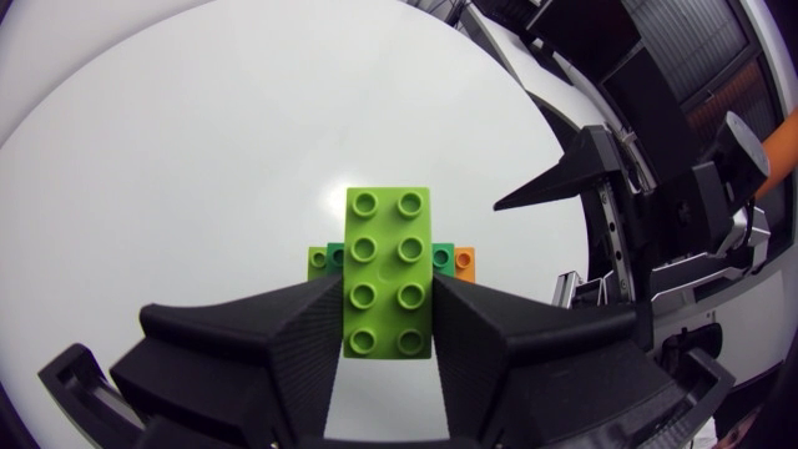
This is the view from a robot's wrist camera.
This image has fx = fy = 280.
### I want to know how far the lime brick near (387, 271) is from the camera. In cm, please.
9.4cm

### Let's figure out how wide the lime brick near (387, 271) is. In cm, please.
3.0cm

